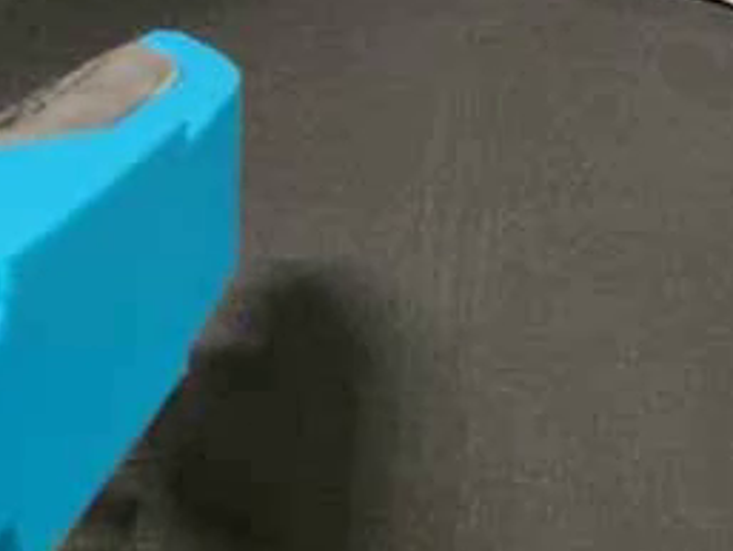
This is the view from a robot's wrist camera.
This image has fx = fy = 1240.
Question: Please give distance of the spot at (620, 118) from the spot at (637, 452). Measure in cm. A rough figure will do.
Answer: about 8 cm

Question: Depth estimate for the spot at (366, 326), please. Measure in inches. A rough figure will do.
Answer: about 8 in

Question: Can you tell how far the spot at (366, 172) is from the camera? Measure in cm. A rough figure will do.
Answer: about 24 cm

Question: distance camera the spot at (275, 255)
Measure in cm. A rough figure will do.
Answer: about 22 cm

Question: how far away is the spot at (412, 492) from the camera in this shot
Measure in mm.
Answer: about 187 mm

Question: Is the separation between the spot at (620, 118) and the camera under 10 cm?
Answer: nope

